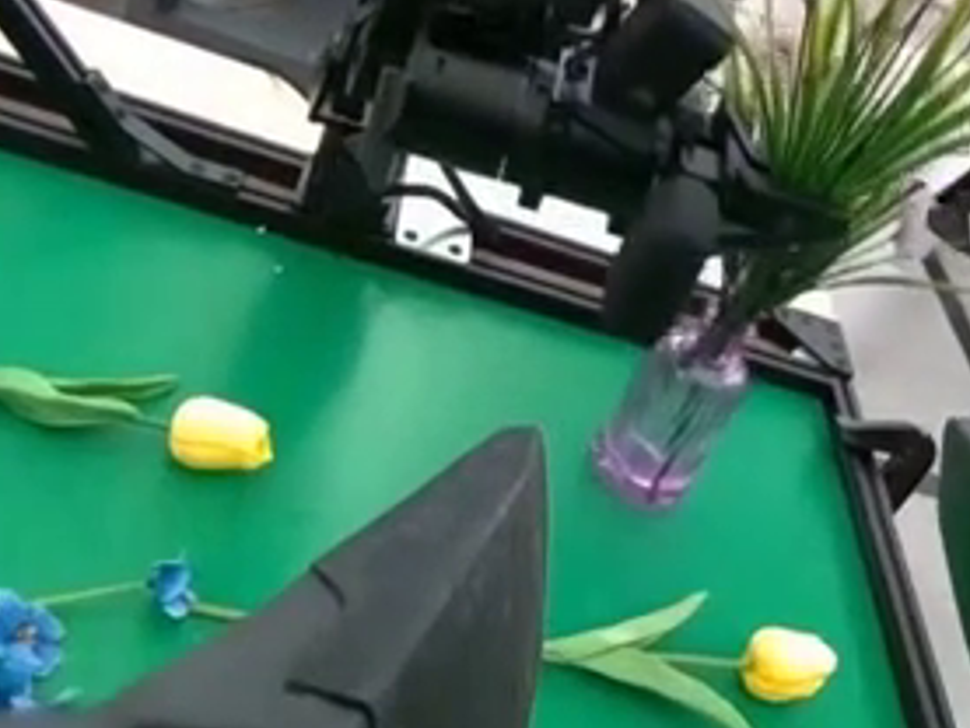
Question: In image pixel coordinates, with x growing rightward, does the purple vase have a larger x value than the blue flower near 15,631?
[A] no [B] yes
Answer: [B] yes

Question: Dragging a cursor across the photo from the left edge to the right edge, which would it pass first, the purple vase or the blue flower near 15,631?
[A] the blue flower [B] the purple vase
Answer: [A] the blue flower

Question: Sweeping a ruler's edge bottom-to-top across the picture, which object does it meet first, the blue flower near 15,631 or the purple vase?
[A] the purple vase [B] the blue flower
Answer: [B] the blue flower

